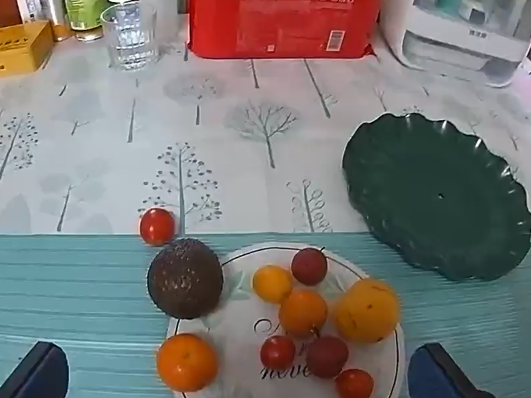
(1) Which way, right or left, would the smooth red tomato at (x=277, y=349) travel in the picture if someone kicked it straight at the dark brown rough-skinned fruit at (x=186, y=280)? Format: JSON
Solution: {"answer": "left"}
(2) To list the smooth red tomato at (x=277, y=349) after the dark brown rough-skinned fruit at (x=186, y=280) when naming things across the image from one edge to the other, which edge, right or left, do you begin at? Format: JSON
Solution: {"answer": "left"}
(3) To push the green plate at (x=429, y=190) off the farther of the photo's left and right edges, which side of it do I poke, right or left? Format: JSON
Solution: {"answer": "right"}
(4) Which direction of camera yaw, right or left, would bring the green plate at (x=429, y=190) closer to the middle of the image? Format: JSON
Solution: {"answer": "right"}
